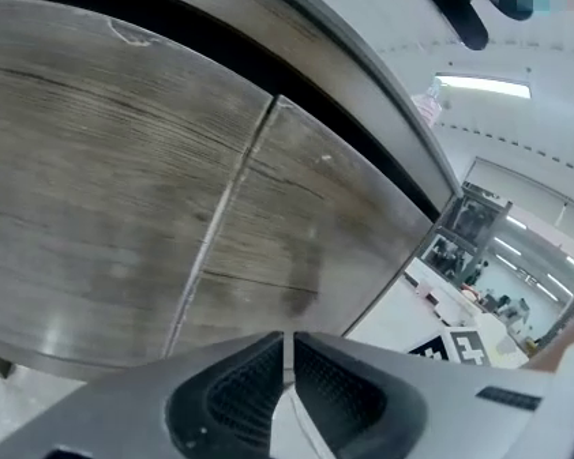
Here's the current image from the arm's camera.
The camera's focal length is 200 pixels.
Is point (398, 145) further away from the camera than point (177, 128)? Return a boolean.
true
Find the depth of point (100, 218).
5.9 inches
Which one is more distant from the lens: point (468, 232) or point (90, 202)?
point (468, 232)
